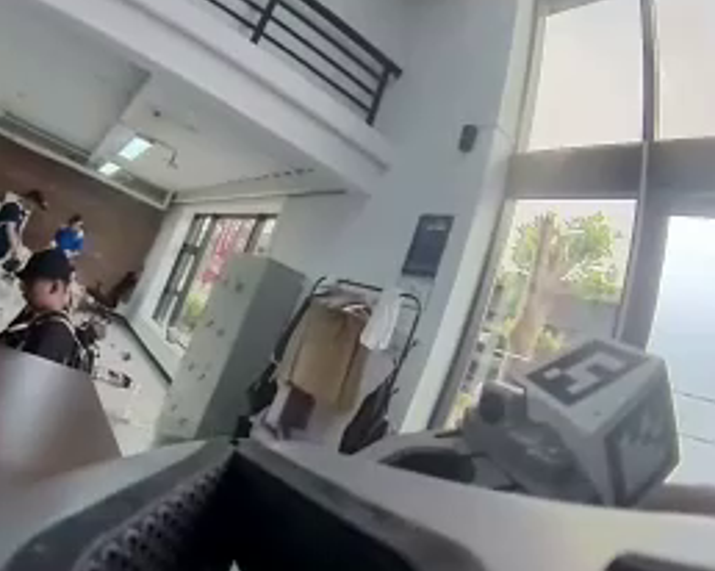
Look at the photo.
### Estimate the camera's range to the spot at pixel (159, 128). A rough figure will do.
13 ft

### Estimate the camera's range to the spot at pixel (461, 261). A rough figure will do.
9 ft

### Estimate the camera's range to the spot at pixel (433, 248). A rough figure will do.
9 ft

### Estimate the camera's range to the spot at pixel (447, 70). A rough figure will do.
11 ft

